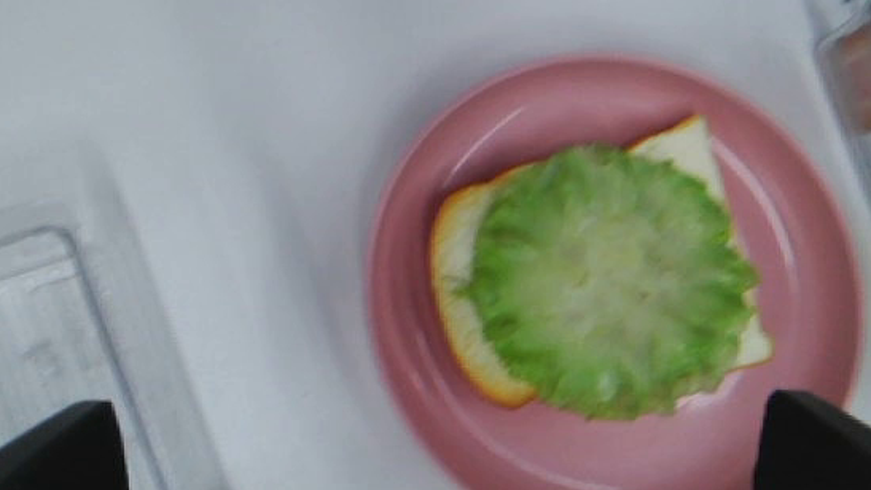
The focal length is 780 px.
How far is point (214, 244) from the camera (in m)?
0.334
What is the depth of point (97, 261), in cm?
32.8
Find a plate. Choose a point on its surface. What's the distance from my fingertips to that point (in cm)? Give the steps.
Where the fingertips would meet: pixel (440, 451), depth ≈ 12.1 cm
Plate: pixel (647, 482), depth ≈ 33.8 cm
Ahead = object depth − fingertip depth = 33.8 − 12.1 = 21.7 cm
Right of the fingertips ≈ 8.8 cm
Down from the fingertips ≈ 7.0 cm
Distance = √(ahead² + right² + down²) = √(21.7² + 8.8² + 7.0²) = 24.4 cm
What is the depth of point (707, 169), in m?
0.334
